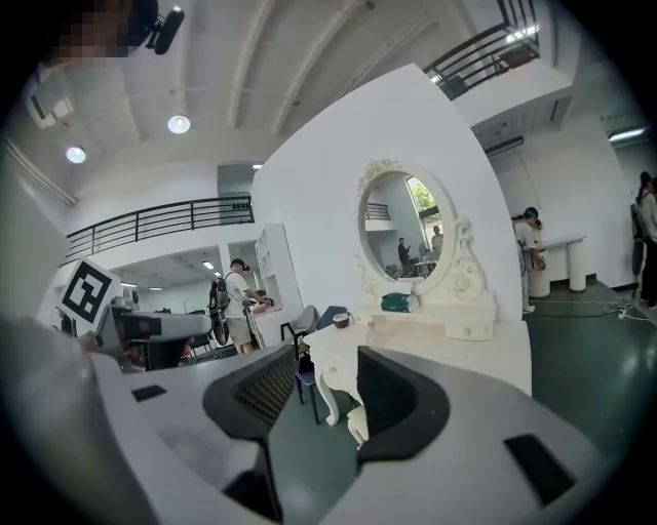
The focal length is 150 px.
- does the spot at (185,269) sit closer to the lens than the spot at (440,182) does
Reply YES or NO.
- NO
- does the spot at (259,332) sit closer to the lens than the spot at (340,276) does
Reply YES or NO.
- NO
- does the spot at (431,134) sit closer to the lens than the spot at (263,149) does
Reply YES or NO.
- YES
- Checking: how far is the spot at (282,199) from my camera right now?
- About 1.83 m.
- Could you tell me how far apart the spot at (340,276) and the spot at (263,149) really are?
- I get 4.84 m.
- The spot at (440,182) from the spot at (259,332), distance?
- Somewhere around 2.06 m.
